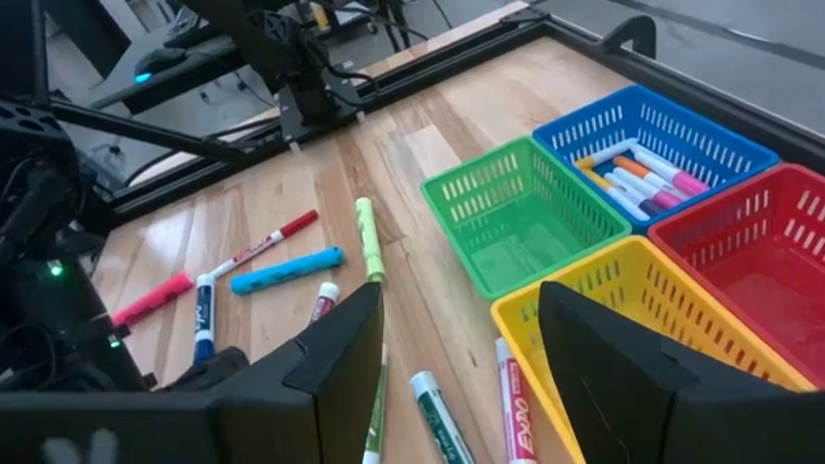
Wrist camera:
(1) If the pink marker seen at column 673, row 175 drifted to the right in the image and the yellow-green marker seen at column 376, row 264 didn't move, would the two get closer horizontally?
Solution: no
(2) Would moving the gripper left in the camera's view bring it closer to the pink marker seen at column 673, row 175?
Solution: no
